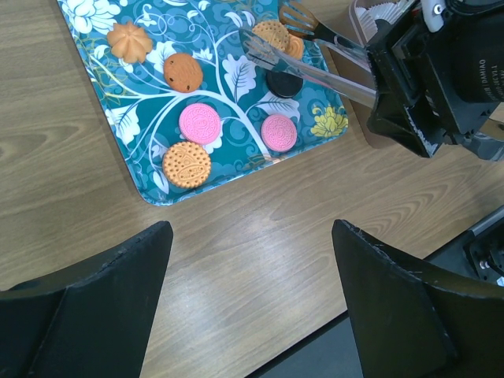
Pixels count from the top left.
Is the width of the pink cookie near column 200, row 120 too great for fingers that open to 7 centimetres? Reply YES or NO.
NO.
Looking at the gripper camera image, is the orange cookie near column 183, row 70 narrower than 9 centimetres? Reply YES or NO.
YES.
left or right: which way should the teal flower-print tray near column 142, row 108 move to be centred horizontally in the shot?
Right.
What should the robot do to move the teal flower-print tray near column 142, row 108 to where the pink cookie near column 200, row 120 is? Give the distances along the camera's left/right, up/down and forward/back.
Right: 5.6 centimetres; down: 0.9 centimetres; forward: 1.6 centimetres.
